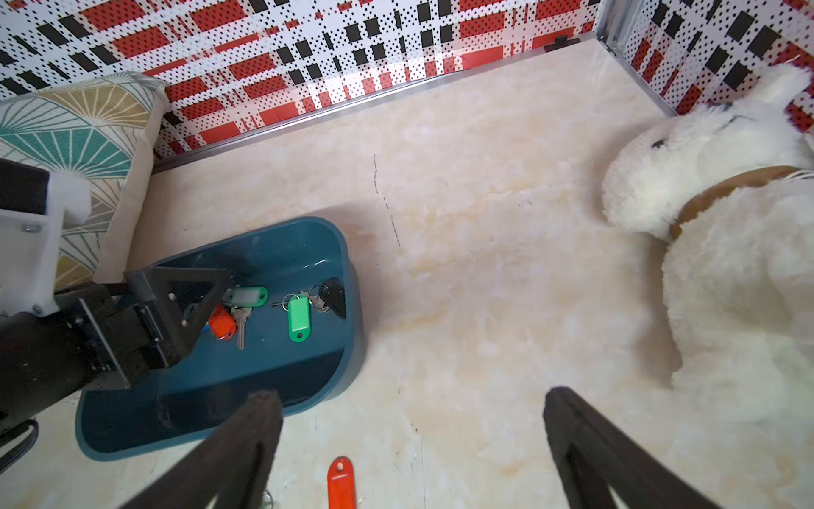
gripper advance needed to reach the key tag near (x=298, y=304):
191 millimeters.
the key tag near (x=298, y=304) horizontal offset from tool tip:
124 millimeters left.
